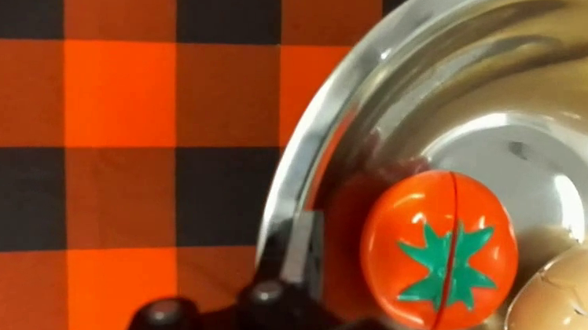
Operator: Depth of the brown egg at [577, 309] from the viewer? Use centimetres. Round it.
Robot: It's 21 cm away.
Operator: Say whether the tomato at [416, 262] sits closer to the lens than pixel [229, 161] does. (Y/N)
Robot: Y
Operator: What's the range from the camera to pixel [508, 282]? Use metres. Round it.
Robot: 0.20 m, roughly.
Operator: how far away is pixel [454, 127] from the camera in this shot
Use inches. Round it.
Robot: It's roughly 9 in from the lens.
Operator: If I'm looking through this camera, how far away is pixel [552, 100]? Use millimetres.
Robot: About 213 mm.
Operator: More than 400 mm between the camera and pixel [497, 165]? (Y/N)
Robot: N
